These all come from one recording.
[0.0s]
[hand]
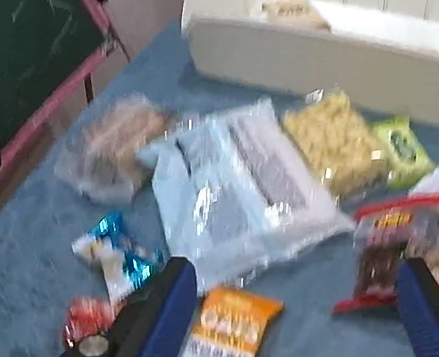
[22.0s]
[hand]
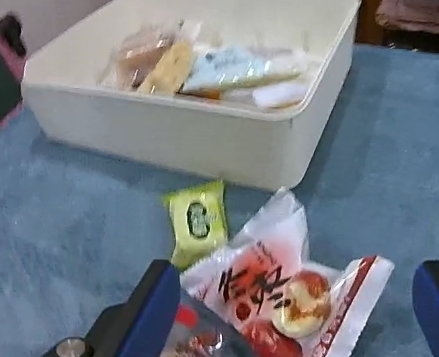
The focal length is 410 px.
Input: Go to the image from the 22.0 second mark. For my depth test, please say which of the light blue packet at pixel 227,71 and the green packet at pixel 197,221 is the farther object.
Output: light blue packet
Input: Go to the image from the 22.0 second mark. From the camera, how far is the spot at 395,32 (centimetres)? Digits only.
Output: 103
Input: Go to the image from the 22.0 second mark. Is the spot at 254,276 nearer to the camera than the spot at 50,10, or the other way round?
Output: spot at 254,276
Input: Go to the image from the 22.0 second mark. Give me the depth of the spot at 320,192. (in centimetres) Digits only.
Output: 32
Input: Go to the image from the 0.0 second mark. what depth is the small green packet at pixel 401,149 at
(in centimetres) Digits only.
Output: 32
